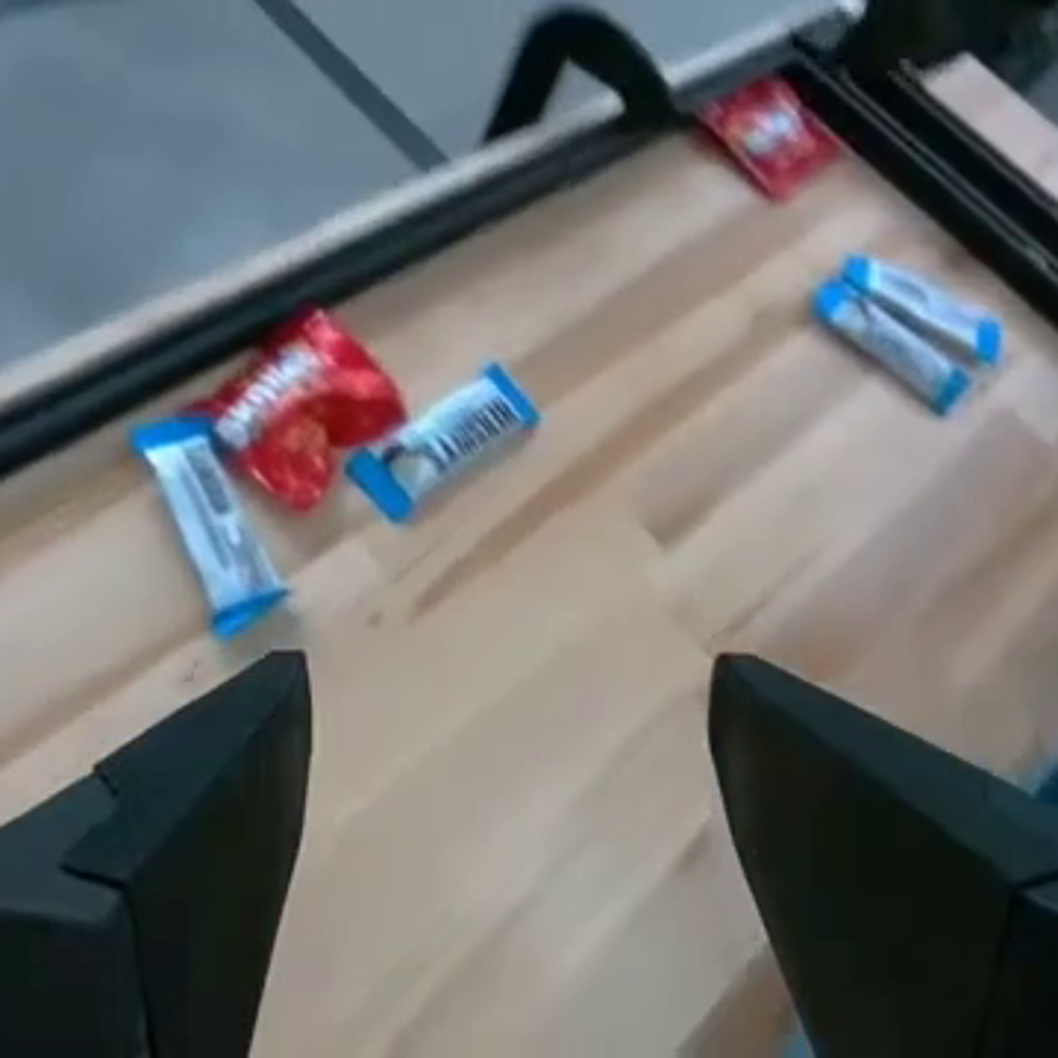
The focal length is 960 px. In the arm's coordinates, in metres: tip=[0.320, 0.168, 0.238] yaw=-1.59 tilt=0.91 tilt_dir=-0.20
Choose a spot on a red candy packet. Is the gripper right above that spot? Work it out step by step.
Red candy packet: pixel (307, 412)
Spot straight below the gripper: (299, 969)
Gap right in the picture ~ -0.016 m
Gap up in the picture ~ 0.208 m
Picture right, in the arm's axes = (cos(yaw), sin(yaw)) = (cos(-1.59), sin(-1.59)) = (-0.019, -1.000)
Picture up, in the arm's axes = (-sin(yaw), cos(yaw)) = (1.000, -0.019)
Move = gap right * picture right + gap up * picture up = -0.016 * (-0.019, -1.000) + 0.208 * (1.000, -0.019) = (0.208, 0.012) m
Goal = tip + move = (0.320, 0.168) + (0.208, 0.012) = (0.528, 0.180) m
Length of the move = sqrt(0.208**2 + 0.012**2) = 0.208 m
Lined up (within 0.02 m)? 0.208 >= 0.02, so no
